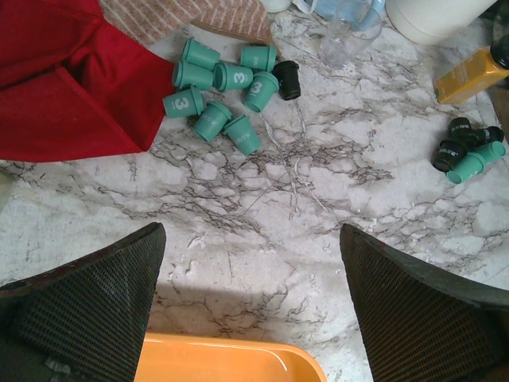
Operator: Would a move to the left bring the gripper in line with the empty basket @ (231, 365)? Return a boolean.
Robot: true
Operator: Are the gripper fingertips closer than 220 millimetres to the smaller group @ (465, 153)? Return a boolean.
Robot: false
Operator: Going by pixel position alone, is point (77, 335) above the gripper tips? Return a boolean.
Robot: false
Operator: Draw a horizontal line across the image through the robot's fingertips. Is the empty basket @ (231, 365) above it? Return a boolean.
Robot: false
